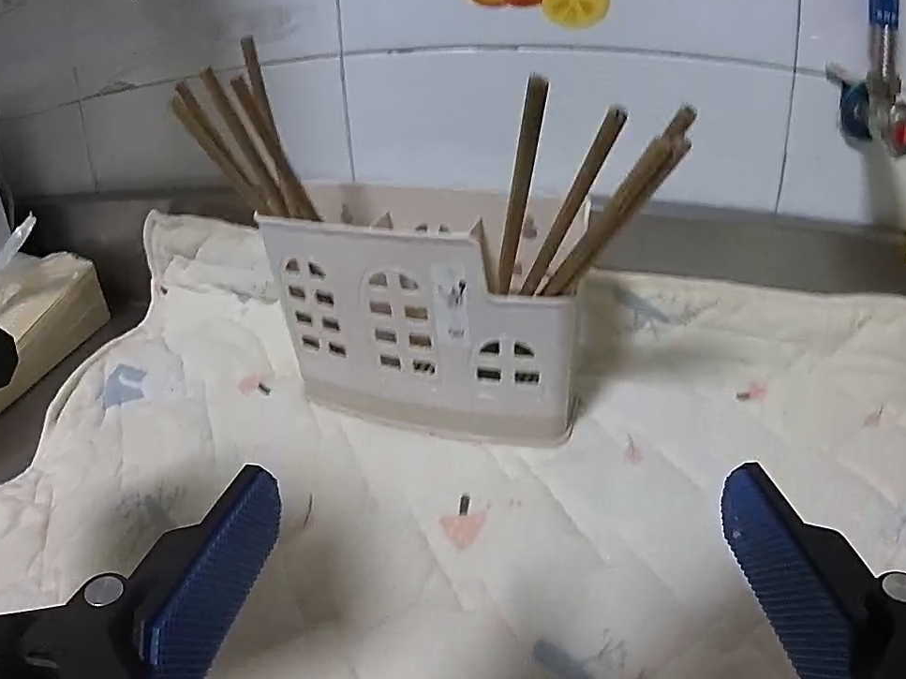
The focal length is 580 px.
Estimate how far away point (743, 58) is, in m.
0.343
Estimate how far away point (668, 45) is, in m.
0.352
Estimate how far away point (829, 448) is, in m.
0.336
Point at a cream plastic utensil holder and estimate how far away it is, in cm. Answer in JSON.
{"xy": [402, 336], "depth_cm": 33.7}
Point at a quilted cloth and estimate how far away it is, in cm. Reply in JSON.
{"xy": [516, 671], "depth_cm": 22.8}
